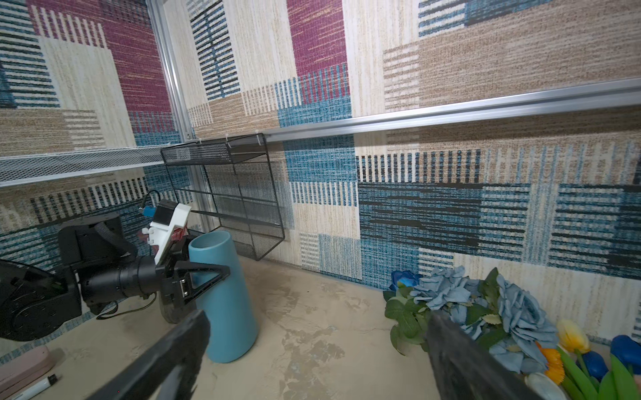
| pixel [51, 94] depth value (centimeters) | 56.1 |
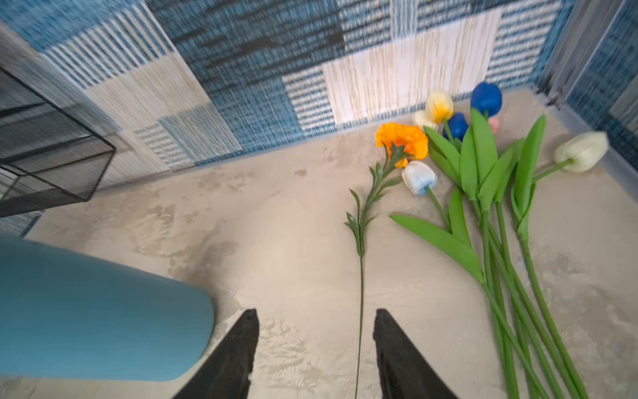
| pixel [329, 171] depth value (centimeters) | 37.8 |
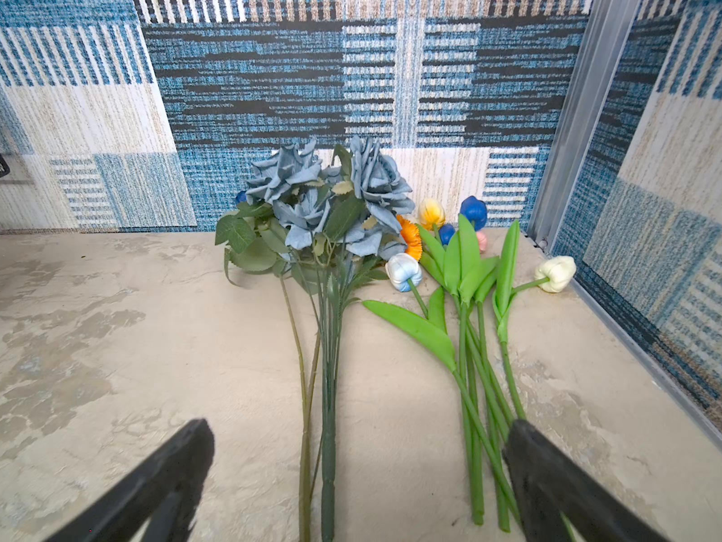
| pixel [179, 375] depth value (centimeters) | 26.0 |
